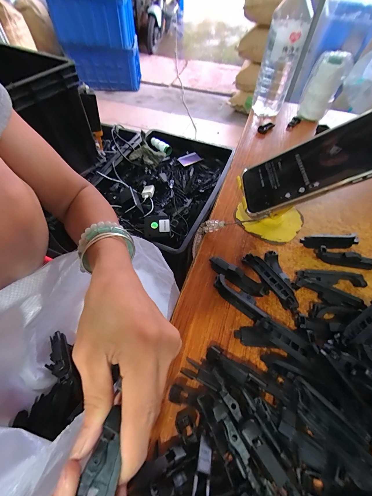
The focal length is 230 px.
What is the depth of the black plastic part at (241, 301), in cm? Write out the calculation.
Opposite edges: (215, 277), (267, 317)
True size ≈ 7.2 cm
Size in pixels = √((267 − 215)² + (317 − 277)²) = 66 px
Depth = focal length × true size / size in pixels = 230 × 7.2 / 66 = 25.1 cm
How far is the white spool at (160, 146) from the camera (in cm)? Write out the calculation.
Opposite edges: (150, 140), (171, 152)
True size ≈ 10.8 cm
Size in pixels = √((171 − 150)² + (152 − 140)²) = 24 px
Depth = focal length × true size / size in pixels = 230 × 10.8 / 24 = 103.5 cm
